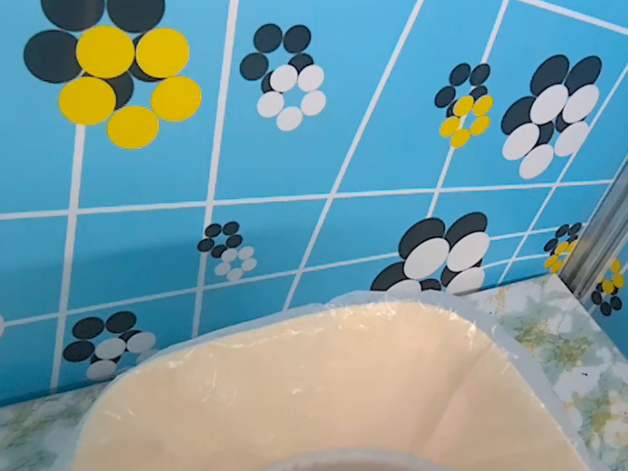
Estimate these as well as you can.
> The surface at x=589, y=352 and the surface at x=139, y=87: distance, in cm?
56.8 cm
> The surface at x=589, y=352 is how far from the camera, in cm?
70.9 cm
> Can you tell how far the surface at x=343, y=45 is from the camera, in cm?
45.2 cm
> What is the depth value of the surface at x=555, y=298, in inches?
30.1 in
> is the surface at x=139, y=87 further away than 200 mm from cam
Yes
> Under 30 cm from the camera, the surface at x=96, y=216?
No
